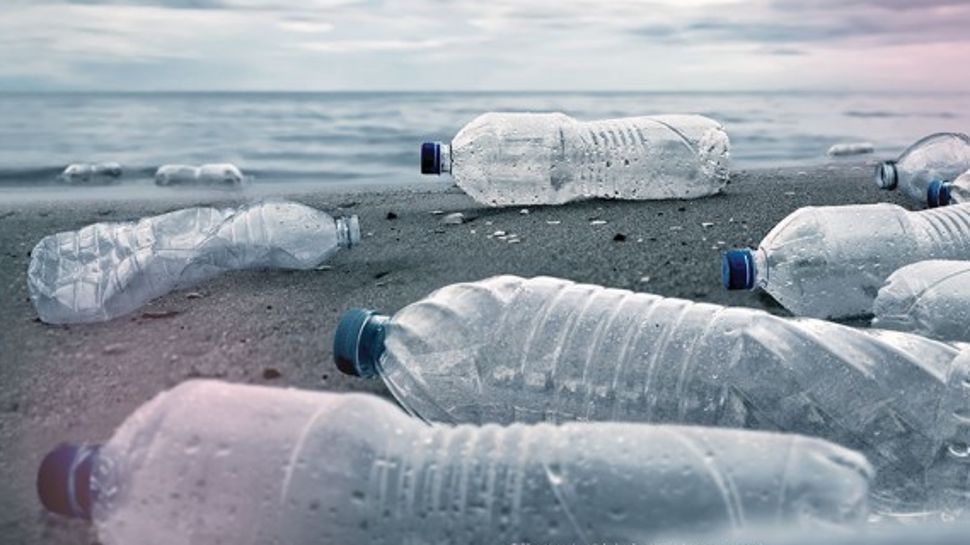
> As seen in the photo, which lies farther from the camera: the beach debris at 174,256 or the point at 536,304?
the beach debris at 174,256
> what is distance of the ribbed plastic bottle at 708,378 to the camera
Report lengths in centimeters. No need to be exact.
about 83 cm
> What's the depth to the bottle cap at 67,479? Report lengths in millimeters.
about 686 mm
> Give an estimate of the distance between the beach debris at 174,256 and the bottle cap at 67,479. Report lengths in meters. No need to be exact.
about 0.47 m
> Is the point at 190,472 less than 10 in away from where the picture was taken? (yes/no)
no
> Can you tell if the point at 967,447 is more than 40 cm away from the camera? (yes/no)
yes
